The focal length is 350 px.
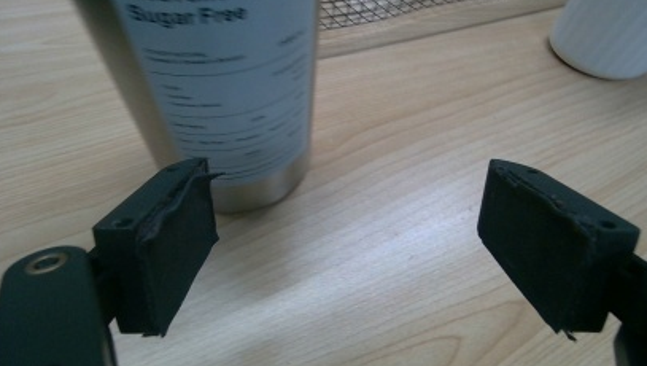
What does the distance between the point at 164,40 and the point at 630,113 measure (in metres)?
0.32

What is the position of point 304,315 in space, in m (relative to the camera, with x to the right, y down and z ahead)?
(-0.009, 0.061, 0.157)

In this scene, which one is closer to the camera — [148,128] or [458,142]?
[148,128]

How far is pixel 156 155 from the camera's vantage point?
0.16 metres

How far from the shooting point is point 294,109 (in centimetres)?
14.4

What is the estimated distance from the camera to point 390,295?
0.17 m

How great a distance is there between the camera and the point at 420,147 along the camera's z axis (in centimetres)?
22.0

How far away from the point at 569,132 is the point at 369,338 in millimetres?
203

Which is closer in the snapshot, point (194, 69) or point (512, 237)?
point (512, 237)

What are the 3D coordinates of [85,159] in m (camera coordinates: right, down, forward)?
(-0.137, -0.013, 0.196)

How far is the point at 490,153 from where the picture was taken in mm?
222

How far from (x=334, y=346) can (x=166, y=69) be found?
0.13 metres

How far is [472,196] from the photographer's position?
202 millimetres

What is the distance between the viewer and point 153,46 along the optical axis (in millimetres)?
102

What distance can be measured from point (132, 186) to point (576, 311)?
19.8 cm

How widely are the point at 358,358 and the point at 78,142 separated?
0.647 ft

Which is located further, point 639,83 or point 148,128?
point 639,83

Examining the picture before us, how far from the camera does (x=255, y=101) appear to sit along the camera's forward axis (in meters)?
0.13

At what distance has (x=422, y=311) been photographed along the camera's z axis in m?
0.16

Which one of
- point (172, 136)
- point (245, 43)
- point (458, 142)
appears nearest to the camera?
point (245, 43)

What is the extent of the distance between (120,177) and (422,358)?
0.18 metres

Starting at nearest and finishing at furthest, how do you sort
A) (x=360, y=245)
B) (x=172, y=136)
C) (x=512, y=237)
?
(x=512, y=237), (x=172, y=136), (x=360, y=245)

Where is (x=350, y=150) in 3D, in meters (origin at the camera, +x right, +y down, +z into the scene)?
(0.017, -0.020, 0.215)
